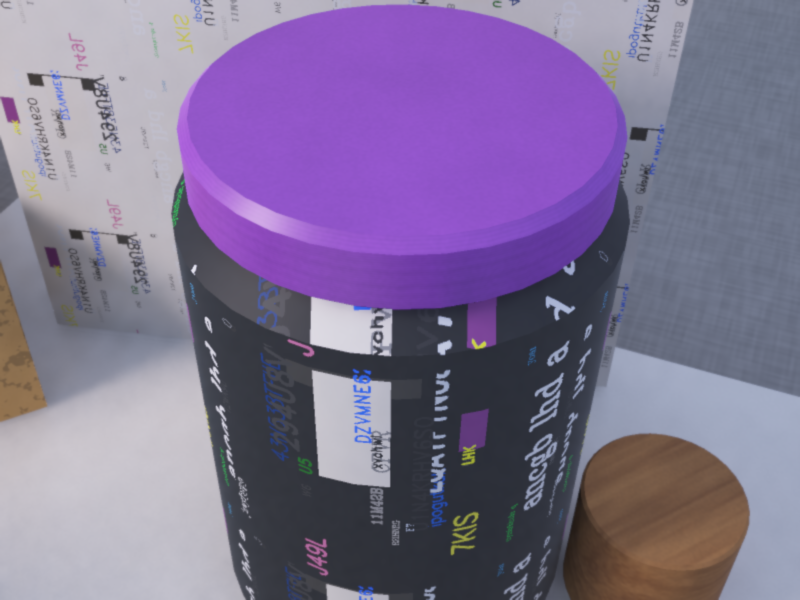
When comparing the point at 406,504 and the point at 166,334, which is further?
the point at 166,334

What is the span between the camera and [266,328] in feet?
0.535

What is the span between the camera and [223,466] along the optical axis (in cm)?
21.1

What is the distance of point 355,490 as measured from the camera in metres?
0.184

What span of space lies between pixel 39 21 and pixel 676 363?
209 mm

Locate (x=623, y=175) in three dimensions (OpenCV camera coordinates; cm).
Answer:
(5.7, -3.2, 25.5)

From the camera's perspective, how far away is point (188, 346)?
31.9 centimetres

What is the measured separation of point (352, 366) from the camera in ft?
0.530

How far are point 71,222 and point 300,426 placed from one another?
0.487ft

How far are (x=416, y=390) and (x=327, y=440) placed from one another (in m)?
0.022

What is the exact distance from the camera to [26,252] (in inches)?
13.86

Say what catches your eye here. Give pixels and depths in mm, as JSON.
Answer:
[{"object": "jar", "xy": [399, 297], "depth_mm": 155}]

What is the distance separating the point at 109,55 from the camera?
25.4cm

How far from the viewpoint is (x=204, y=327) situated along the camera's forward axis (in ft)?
0.592

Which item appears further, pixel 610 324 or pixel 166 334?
pixel 166 334

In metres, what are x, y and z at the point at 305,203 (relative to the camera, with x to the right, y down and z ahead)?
(-0.015, -0.015, 0.155)

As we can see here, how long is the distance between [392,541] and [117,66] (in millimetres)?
141
